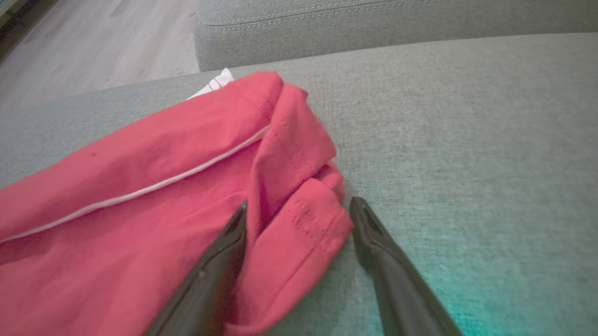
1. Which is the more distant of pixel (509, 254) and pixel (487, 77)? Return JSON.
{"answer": "pixel (487, 77)"}
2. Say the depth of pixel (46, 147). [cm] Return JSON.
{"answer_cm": 16.8}
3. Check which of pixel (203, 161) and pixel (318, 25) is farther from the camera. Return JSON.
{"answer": "pixel (318, 25)"}
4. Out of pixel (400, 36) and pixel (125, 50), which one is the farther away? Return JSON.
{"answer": "pixel (125, 50)"}
